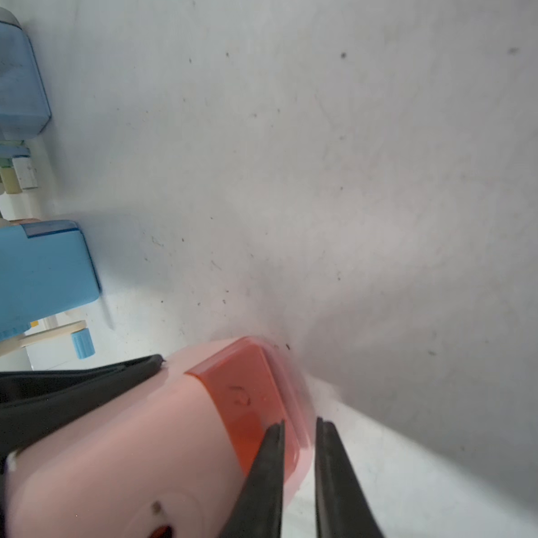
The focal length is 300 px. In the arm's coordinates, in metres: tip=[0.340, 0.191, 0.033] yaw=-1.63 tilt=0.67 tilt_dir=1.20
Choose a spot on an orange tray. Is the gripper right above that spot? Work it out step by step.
Orange tray: at (249, 395)
Going straight down, the gripper lands at: (335, 404)
Offset right in the picture ≈ -0.023 m
Offset up in the picture ≈ 0.005 m
Picture right, in the arm's axes = (cos(yaw), sin(yaw)) = (cos(-1.63), sin(-1.63)) = (-0.059, -0.998)
Picture up, in the arm's axes = (-sin(yaw), cos(yaw)) = (0.998, -0.059)
Move = offset right × picture right + offset up × picture up = -0.023 × (-0.059, -0.998) + 0.005 × (0.998, -0.059) = (0.006, 0.023) m
Goal = tip + move = (0.340, 0.191) + (0.006, 0.023) = (0.346, 0.214) m
Length of the move = √(0.006² + 0.023²) = 0.024 m
Lined up (within 0.02 m)? 0.024 ≥ 0.02, so no
